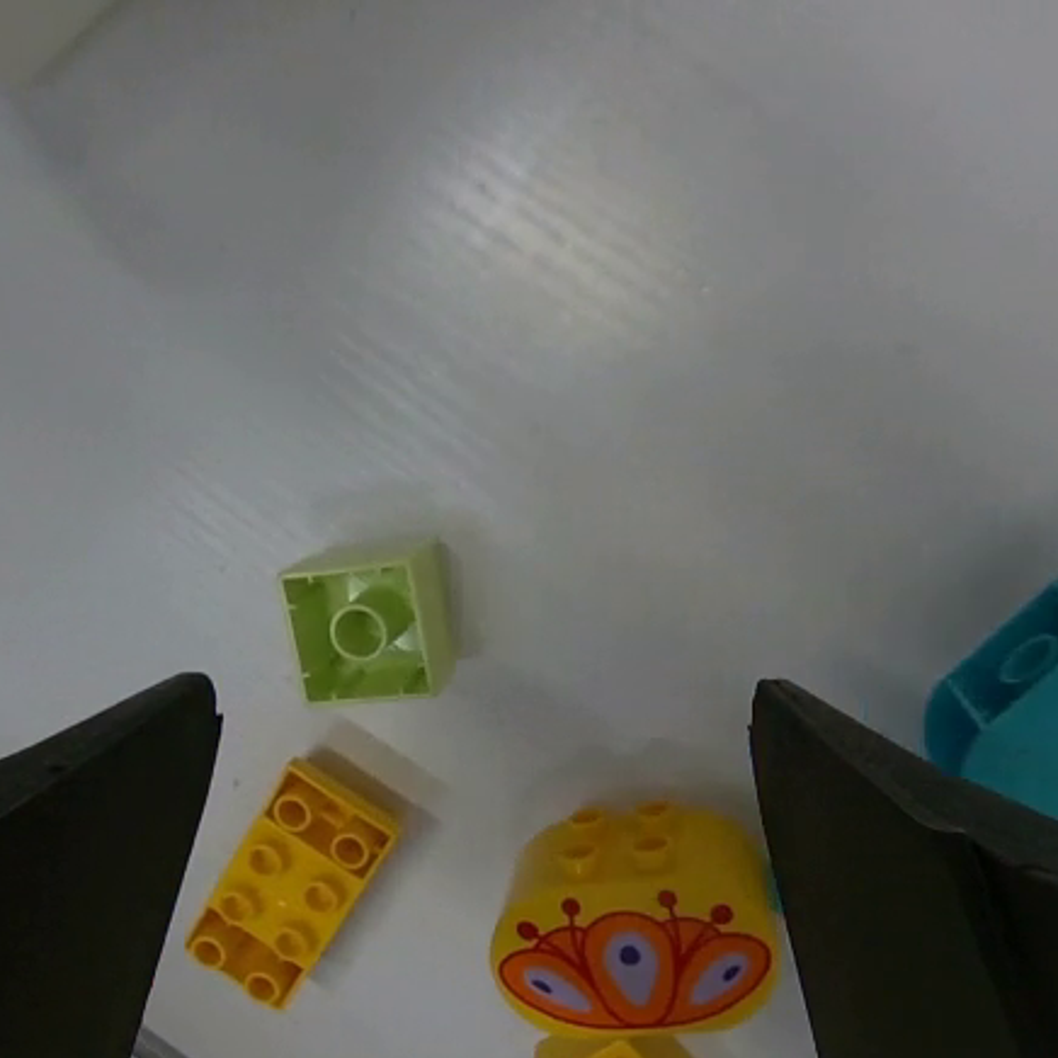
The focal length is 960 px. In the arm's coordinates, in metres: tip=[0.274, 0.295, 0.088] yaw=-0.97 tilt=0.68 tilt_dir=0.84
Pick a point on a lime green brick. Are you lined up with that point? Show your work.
Lime green brick: pixel (367, 617)
Spot straight below the gripper: (555, 591)
Error right in the image ≈ -0.040 m
Error up in the image ≈ -0.004 m
Image right, in the arm's axes = (cos(yaw), sin(yaw)) = (cos(-0.97), sin(-0.97)) = (0.565, -0.825)
Image up, in the arm's axes = (-sin(yaw), cos(yaw)) = (0.825, 0.565)
Move = error right * image right + error up * image up = -0.040 * (0.565, -0.825) + (-0.004) * (0.825, 0.565) = (-0.026, 0.031) m
Target = tip + move = (0.274, 0.295) + (-0.026, 0.031) = (0.248, 0.326) m
Length of the move = sqrt((-0.026)^2 + 0.031^2) = 0.040 m
Lined up (within 0.02 m)? 0.040 >= 0.02, so no
